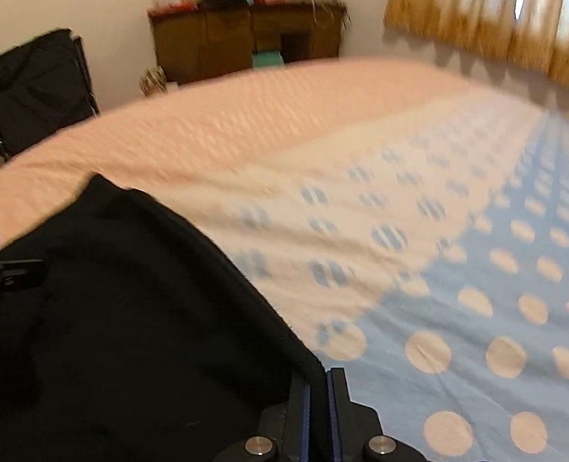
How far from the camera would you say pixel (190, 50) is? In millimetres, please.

1618

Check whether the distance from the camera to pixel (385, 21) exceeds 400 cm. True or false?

false

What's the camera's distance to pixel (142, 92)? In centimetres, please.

192

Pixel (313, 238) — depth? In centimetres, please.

29

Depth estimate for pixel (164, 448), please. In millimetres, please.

142

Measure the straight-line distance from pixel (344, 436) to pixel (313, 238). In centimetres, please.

22

